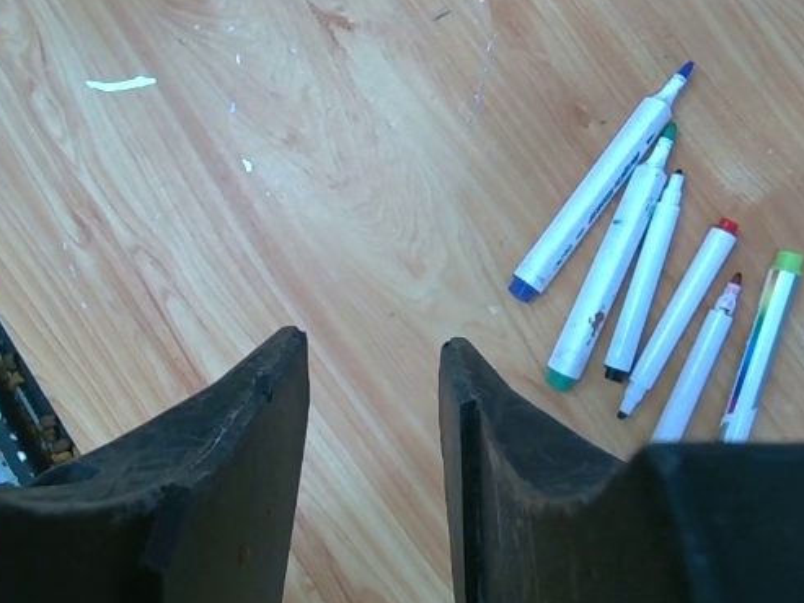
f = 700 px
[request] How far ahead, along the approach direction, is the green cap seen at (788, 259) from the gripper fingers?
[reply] Roughly 8.5 centimetres.
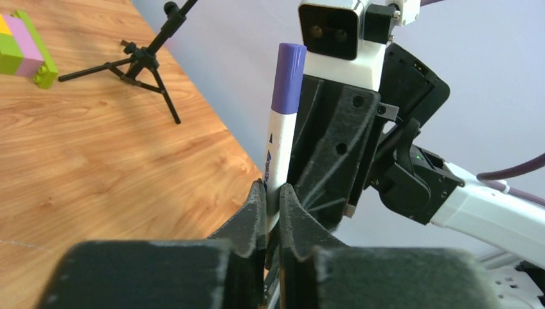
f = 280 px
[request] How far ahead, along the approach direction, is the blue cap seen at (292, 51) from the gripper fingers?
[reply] Roughly 2.6 centimetres.
